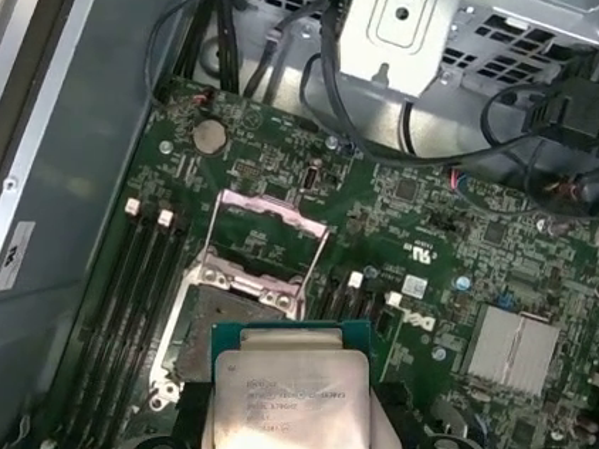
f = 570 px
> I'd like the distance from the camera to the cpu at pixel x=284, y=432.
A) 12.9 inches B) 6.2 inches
B)
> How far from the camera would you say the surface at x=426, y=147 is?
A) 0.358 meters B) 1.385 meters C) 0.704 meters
A)
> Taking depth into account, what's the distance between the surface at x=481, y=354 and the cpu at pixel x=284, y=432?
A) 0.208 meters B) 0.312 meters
A)
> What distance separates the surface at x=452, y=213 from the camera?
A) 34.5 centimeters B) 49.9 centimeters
A)
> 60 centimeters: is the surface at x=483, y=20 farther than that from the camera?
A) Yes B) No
B)
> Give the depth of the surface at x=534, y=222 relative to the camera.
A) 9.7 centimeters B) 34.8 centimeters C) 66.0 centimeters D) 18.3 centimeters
B)
